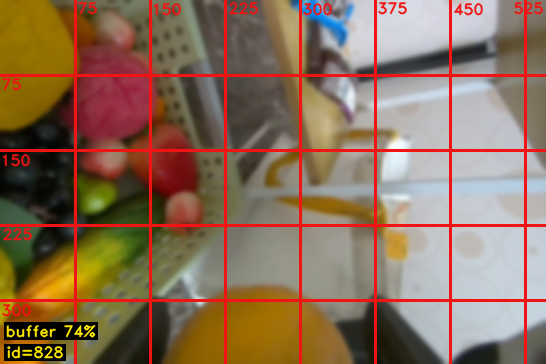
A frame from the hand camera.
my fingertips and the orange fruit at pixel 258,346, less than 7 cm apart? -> Yep.
